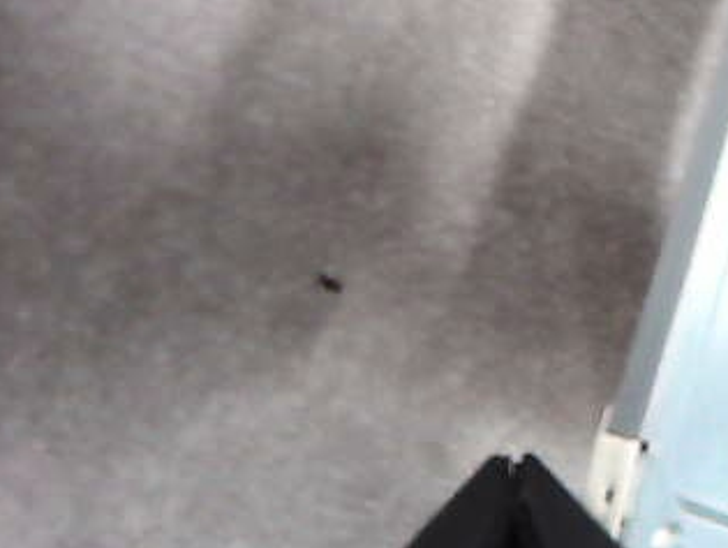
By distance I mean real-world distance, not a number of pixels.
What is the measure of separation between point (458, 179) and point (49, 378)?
67mm

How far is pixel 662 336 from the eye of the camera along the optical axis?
5.50 inches

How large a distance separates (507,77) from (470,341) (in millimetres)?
43

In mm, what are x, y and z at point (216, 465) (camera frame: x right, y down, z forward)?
(-20, 26, 148)

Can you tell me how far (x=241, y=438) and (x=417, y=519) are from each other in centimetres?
3.3

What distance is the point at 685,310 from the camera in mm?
139

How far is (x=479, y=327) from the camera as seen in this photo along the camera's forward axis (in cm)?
16.9

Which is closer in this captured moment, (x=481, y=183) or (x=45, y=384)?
(x=45, y=384)

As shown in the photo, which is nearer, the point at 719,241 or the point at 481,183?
the point at 719,241

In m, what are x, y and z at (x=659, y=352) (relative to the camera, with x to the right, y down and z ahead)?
(0.040, 0.011, 0.138)

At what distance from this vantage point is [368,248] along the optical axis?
0.16 meters

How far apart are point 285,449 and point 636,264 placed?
74 millimetres

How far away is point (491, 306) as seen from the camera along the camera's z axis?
0.557 ft

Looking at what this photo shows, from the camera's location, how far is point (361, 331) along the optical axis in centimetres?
15.8

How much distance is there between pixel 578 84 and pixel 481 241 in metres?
0.03

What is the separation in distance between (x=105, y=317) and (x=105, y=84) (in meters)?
0.03

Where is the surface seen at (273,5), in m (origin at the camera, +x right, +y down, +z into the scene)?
(-0.012, -0.037, 0.148)

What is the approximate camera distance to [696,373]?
0.14 metres

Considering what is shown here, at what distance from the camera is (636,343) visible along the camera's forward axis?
0.484ft

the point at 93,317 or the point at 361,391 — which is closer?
the point at 93,317

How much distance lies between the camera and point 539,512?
11.0 centimetres
